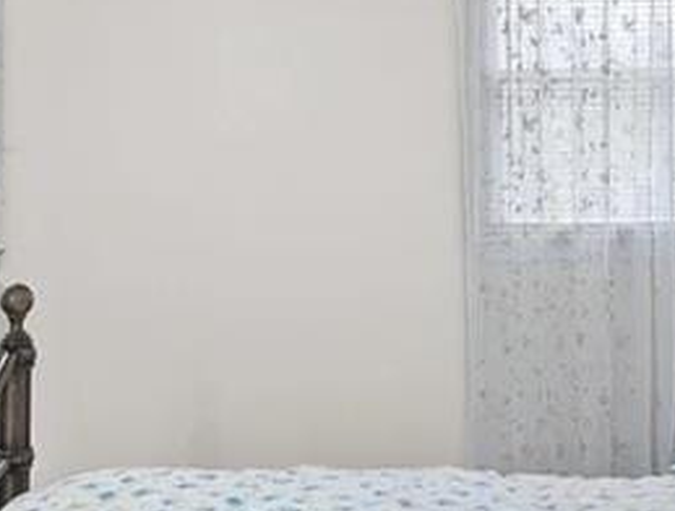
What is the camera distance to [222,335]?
354 cm

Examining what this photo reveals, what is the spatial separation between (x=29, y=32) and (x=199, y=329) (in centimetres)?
103

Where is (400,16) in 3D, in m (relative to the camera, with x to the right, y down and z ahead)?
(0.19, -0.72, 3.56)

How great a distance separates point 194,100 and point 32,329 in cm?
85

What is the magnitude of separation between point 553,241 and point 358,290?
59cm

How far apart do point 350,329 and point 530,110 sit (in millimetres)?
838

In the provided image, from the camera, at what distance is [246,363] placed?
354 cm

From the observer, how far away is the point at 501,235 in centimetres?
354

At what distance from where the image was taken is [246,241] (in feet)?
11.6

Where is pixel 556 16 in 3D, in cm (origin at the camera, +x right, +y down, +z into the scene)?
(64, -70, 350)

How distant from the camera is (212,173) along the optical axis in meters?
3.53

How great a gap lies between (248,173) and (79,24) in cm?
68

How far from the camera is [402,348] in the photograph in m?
3.59

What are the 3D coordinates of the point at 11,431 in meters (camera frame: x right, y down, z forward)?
(-0.65, 0.35, 2.31)

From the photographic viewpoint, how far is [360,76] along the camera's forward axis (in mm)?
3561

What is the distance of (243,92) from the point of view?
354 cm

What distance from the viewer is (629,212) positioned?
3.53m

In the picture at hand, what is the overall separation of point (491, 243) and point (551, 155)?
1.03 feet
